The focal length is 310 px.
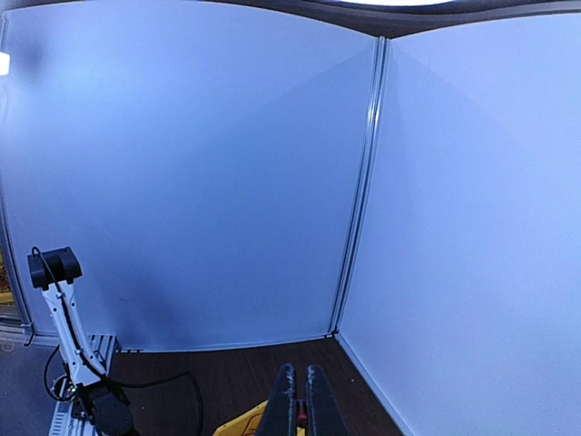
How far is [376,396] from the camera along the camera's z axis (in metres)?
0.724

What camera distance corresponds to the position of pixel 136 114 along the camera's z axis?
0.627m

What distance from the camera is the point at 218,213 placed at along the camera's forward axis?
2.542 ft

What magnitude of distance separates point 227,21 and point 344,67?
0.328 metres

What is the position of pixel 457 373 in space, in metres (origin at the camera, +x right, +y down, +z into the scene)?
(0.337, 0.326, 0.518)

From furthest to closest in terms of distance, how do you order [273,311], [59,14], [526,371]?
[273,311] > [59,14] > [526,371]

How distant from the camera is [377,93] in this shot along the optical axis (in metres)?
0.797

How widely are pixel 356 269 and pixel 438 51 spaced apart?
25.77 inches

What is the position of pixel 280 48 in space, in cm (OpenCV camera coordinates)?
(-3.5, -41.4, 68.5)

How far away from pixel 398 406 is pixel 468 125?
2.302 feet

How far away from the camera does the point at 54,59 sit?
50.4cm

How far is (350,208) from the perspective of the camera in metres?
0.902

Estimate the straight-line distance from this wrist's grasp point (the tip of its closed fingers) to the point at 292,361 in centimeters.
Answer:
83.0

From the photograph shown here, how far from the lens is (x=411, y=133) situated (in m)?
0.692

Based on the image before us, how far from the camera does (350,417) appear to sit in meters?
0.652

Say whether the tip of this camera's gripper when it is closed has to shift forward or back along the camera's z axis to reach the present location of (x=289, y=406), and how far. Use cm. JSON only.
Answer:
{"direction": "back", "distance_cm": 2.4}

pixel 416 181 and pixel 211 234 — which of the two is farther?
pixel 211 234

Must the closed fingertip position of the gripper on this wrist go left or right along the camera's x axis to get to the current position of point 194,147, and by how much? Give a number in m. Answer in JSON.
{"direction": "left", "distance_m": 0.242}

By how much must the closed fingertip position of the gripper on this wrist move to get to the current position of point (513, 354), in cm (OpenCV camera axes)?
(37.9, 18.7, 31.3)

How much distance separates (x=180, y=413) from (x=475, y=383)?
65.3 cm

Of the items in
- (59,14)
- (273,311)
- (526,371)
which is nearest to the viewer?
(526,371)

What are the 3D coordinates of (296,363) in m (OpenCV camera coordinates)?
(0.004, 0.430, 0.829)

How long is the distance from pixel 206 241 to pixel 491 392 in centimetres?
74.9

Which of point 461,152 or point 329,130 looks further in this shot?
point 329,130

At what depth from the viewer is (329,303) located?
1.001 meters

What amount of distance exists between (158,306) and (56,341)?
0.365 meters

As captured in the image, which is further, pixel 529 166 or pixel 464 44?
pixel 464 44
